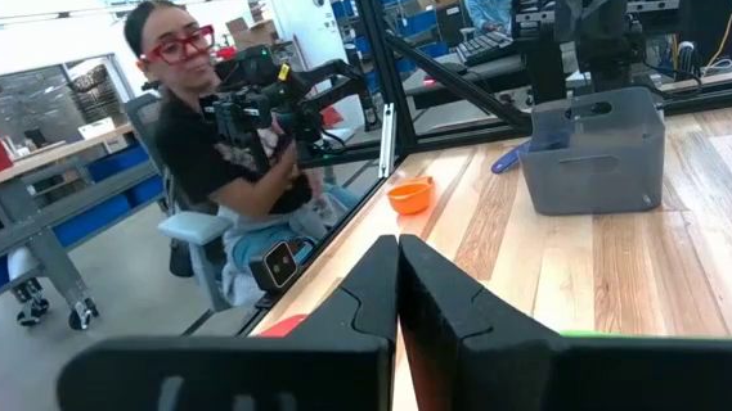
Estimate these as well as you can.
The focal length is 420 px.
The width of the orange bowl at <409, 194> is 6.2 centimeters.
In this image, the depth of the dark grey basket at <592, 158> is roughly 42.0 centimeters.
